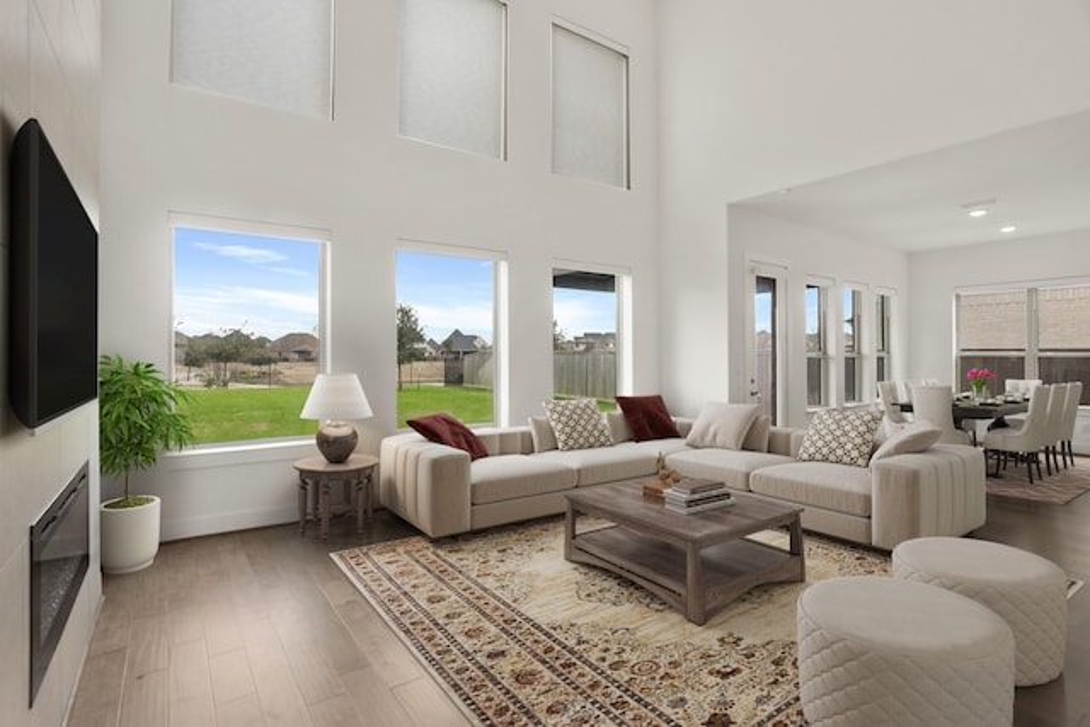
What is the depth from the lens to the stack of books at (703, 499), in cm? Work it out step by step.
Edges: (664, 504), (732, 493)
Physical size across the view ≈ 36.5 cm
Size in pixels = √((732 − 664)² + (504 − 493)²) = 69 px
Focal length ≈ 590 px
Distance = focal length × physical size ÷ size in pixels = 590 × 36.5 ÷ 69 = 312.1 cm
